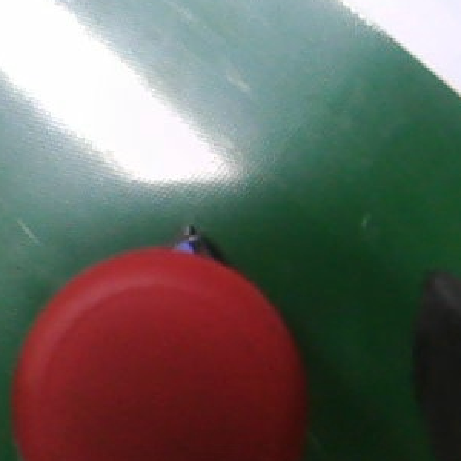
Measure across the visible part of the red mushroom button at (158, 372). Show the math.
Physical size ≈ 4.4 cm
Opposite edges: (14, 372), (305, 372)
Apparent size = 305 - 14 = 291 px
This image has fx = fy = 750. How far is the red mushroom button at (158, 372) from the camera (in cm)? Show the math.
Distance = focal length * physical size / apparent size = 750 * 4.4 / 291 = 11.3 cm
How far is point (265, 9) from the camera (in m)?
0.176
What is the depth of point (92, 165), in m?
0.173
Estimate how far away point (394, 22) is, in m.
0.249
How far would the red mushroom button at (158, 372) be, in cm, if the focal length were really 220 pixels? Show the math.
Distance = focal length * physical size / apparent size = 220 * 4.4 / 291 = 3.3 cm
